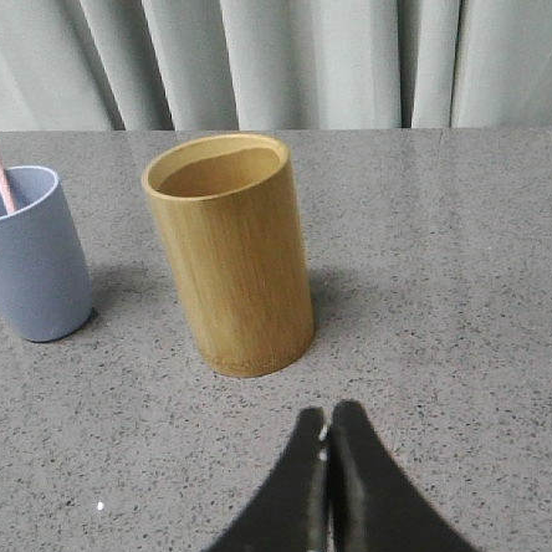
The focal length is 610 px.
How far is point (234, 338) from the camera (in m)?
0.364
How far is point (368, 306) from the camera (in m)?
0.430
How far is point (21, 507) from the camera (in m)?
0.323
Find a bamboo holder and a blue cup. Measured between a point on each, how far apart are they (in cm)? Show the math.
Bamboo holder: pixel (204, 224), depth ≈ 31.4 cm
Blue cup: pixel (23, 255), depth ≈ 37.9 cm
Difference in the image plane ≈ 12.5 cm
Depth difference = 37.9 − 31.4 = 6.5 cm
Total distance = √(difference in the image plane² + depth difference²) = √(12.5² + 6.5²) = 14.1 cm
